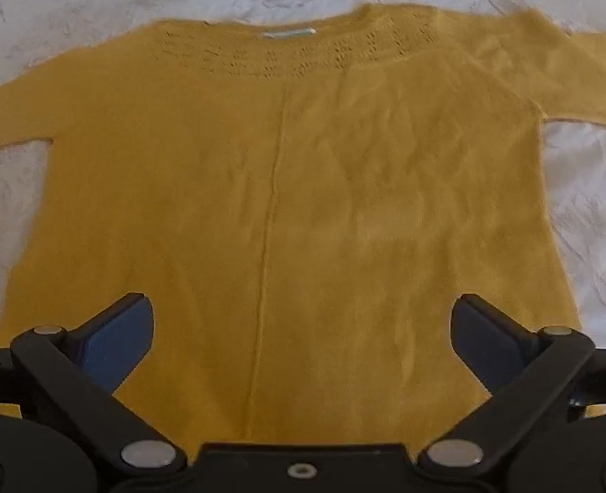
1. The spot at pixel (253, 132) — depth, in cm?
39.8 cm, roughly.
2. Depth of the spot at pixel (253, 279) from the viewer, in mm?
I'd estimate 318 mm.
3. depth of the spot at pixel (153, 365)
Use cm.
29.6 cm, roughly.
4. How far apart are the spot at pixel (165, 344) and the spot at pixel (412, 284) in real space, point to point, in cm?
The distance is about 15.0 cm.
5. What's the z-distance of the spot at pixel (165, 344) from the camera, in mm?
Approximately 302 mm.
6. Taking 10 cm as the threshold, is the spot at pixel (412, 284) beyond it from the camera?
Yep.
